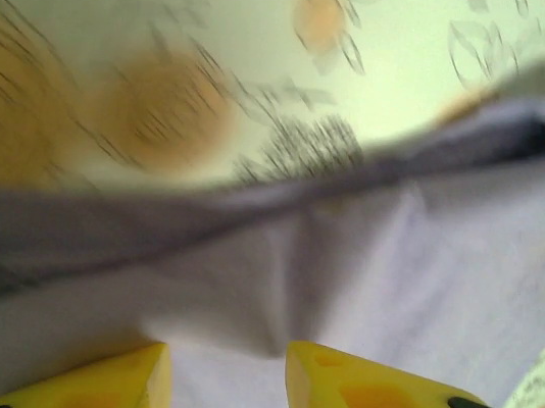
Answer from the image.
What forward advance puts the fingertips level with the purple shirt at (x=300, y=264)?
2.6 cm forward.
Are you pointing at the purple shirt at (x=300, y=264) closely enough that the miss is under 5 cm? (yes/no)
Yes.
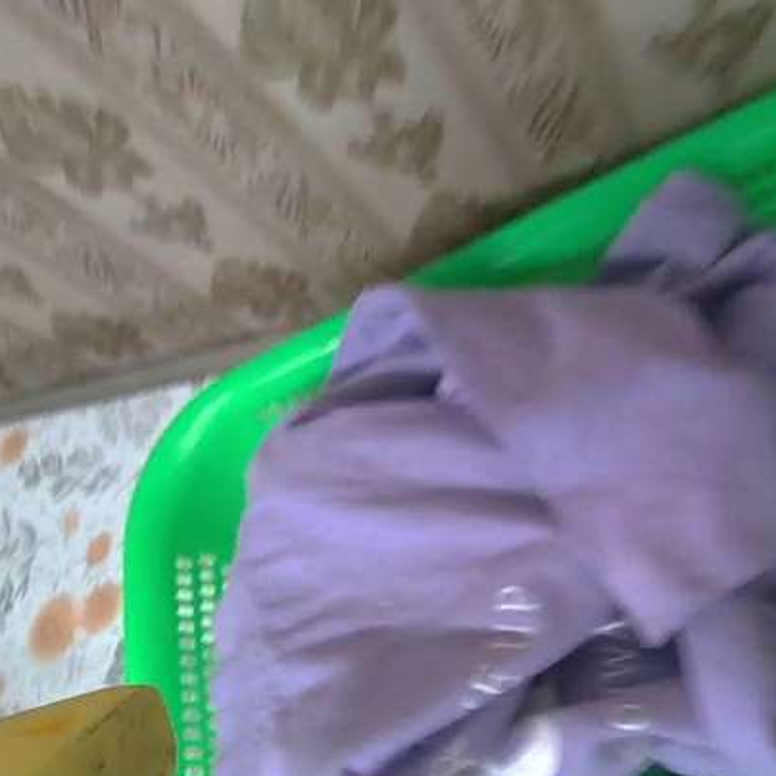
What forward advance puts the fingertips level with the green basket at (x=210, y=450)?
24.0 cm forward.
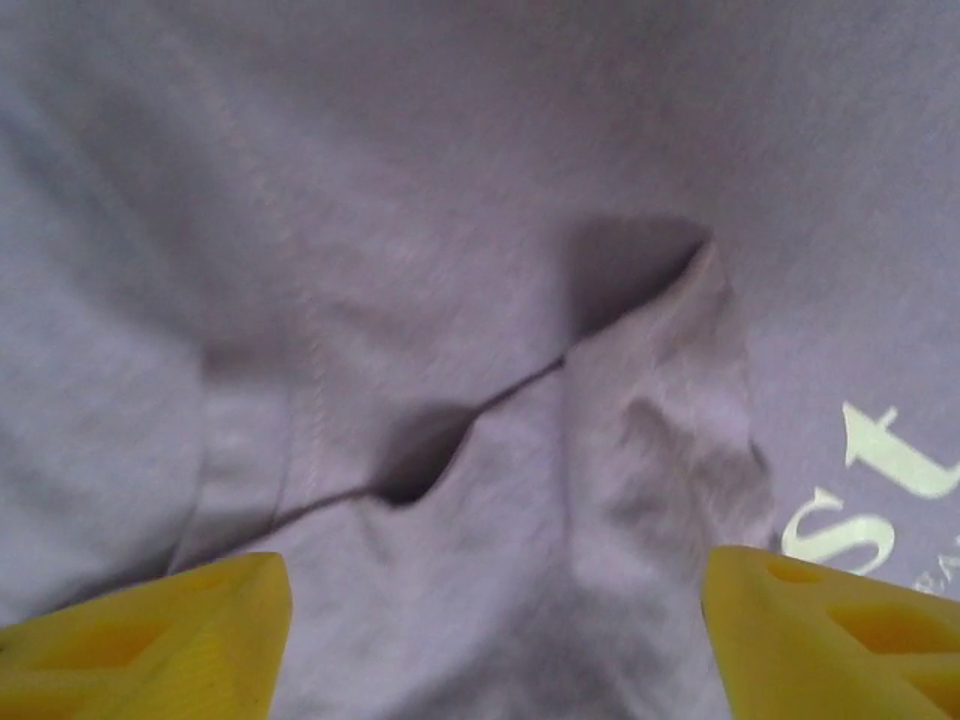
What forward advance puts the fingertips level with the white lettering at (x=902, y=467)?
4.9 cm forward.
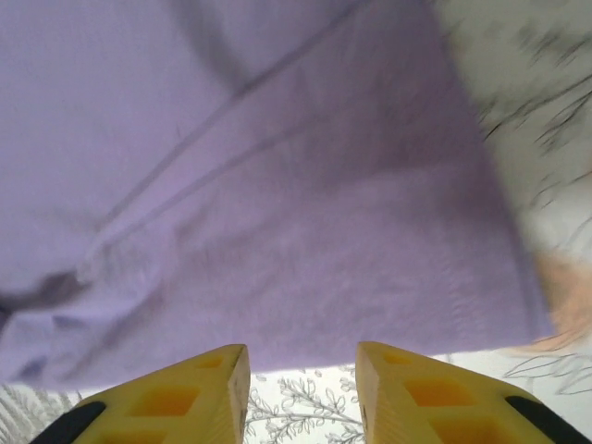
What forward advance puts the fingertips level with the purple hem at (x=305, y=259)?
6.3 cm forward.
